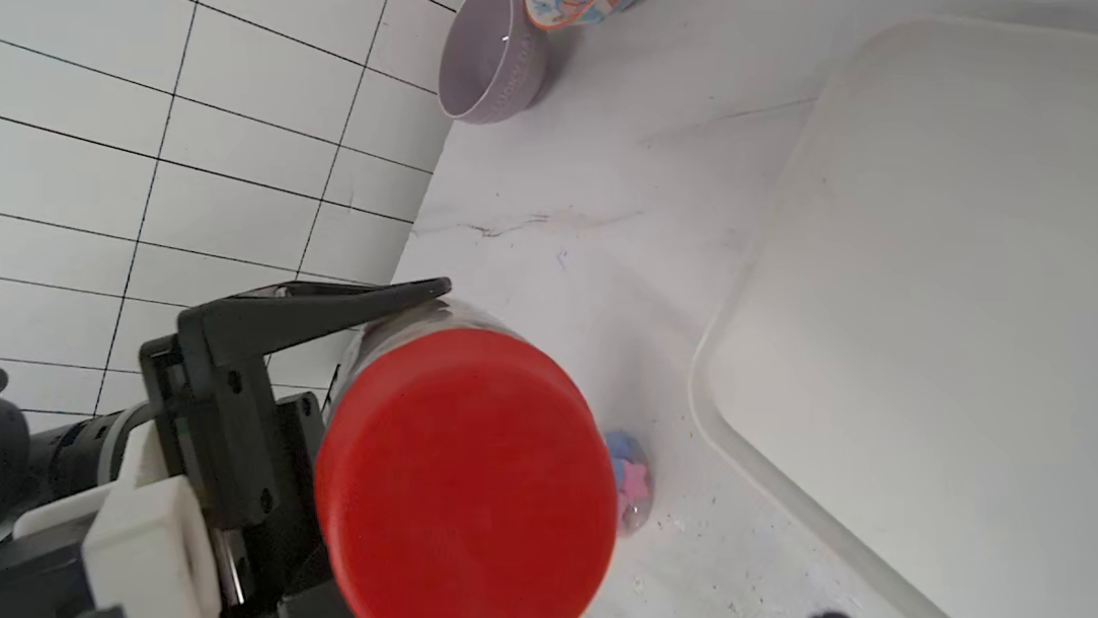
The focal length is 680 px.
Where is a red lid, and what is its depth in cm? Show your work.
Pixel: (465, 491)
Edge pixels: (325, 540), (607, 460)
Apparent span = sqrt((607 - 325)^2 + (540 - 460)^2) = 293 px
True span: about 6.2 cm
Depth = focal length * true span / apparent span = 680 * 6.2 / 293 = 14.4 cm
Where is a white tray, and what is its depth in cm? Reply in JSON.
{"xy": [1080, 360], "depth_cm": 25.0}
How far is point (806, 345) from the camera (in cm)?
34.2
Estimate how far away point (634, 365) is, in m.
0.442
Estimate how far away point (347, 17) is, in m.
0.673
